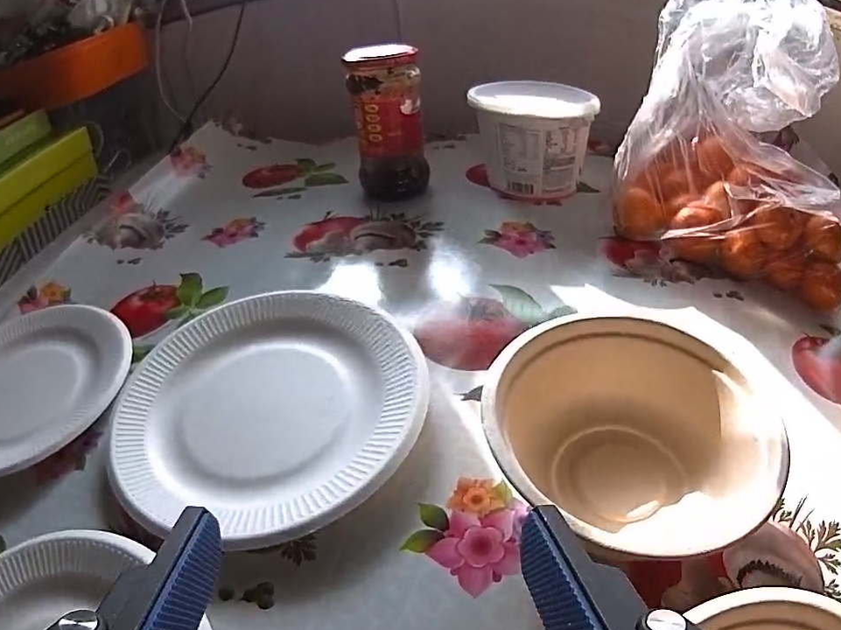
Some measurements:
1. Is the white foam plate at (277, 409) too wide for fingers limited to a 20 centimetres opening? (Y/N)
N.
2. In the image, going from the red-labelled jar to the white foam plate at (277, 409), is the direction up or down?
Down.
